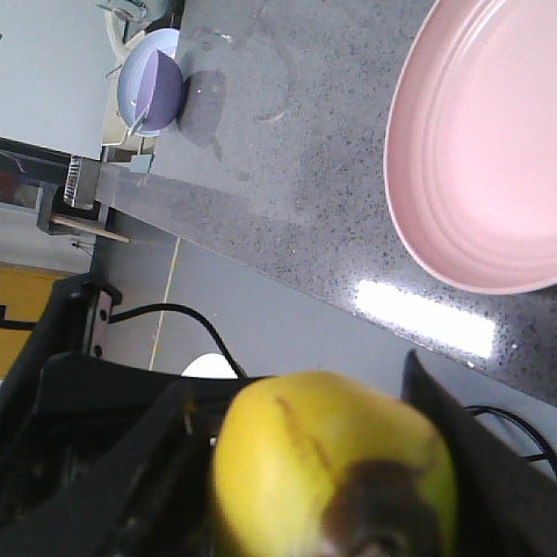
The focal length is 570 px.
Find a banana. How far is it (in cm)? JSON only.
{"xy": [330, 469], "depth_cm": 7.4}
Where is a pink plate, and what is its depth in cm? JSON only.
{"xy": [499, 211], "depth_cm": 30.5}
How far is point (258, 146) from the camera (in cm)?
61.8
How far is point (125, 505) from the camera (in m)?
0.072
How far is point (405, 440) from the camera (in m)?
0.080
